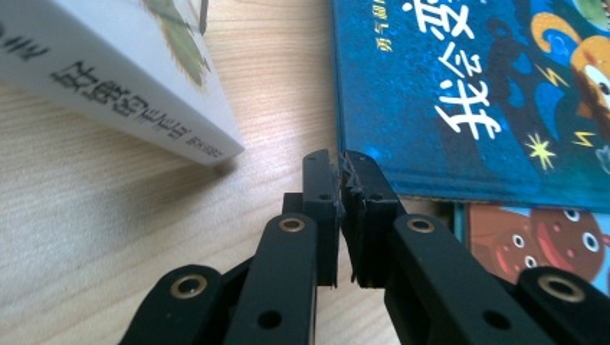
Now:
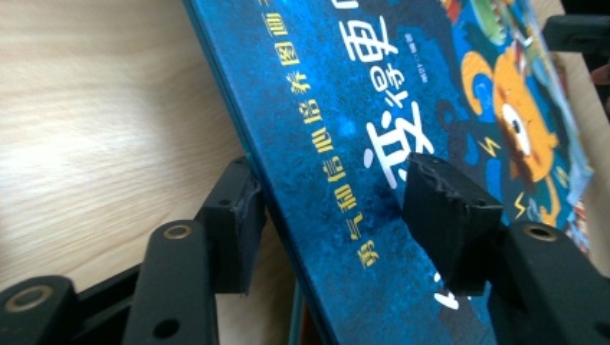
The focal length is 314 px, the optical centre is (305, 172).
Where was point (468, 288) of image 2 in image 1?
on the gripper
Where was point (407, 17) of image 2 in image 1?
out of view
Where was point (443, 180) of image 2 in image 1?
on the gripper
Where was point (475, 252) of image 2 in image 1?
on the gripper
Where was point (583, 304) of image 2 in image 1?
on the gripper
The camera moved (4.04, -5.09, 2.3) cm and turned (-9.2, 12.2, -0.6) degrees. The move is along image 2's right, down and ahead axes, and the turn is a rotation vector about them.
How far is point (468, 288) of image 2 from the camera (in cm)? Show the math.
Same point in image 1: it moves with the camera, so can't triangulate
Depth ~ 7.8 cm
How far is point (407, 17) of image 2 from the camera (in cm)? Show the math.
Same point in image 1: out of view, so can't triangulate
Depth ~ 15.7 cm
